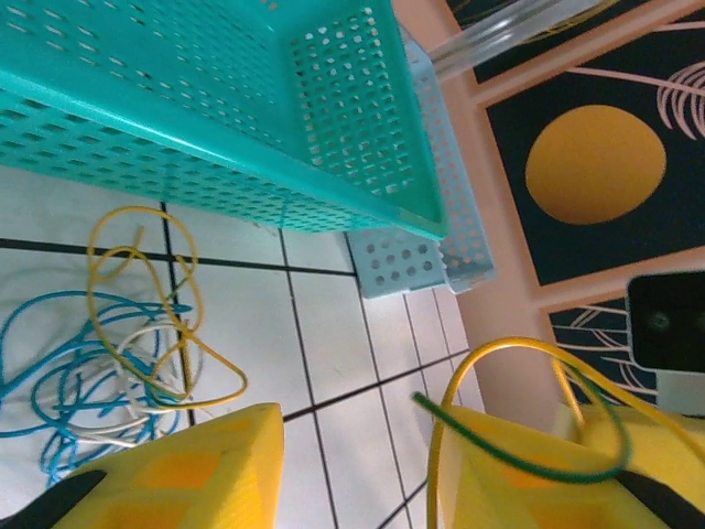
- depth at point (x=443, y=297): 24 inches
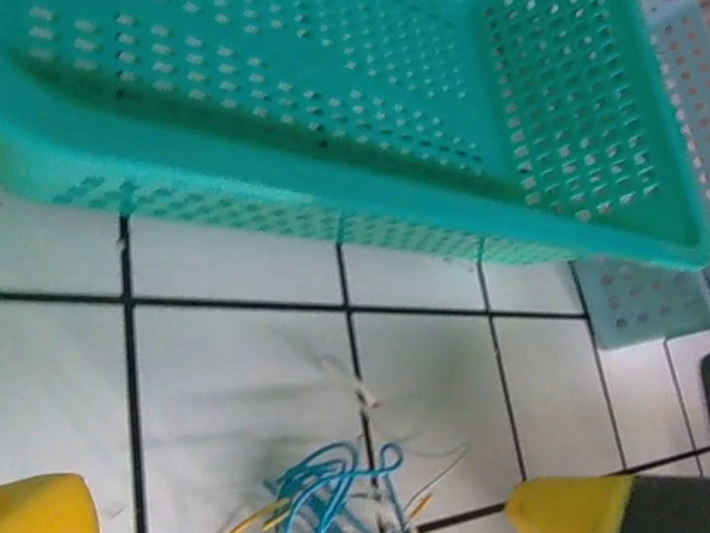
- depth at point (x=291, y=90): 13 inches
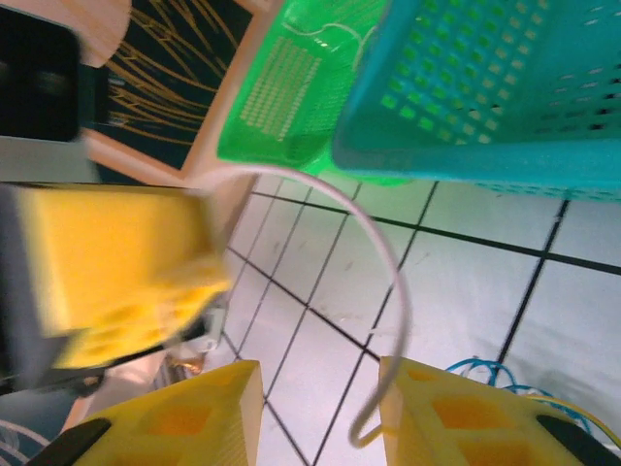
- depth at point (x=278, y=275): 18 inches
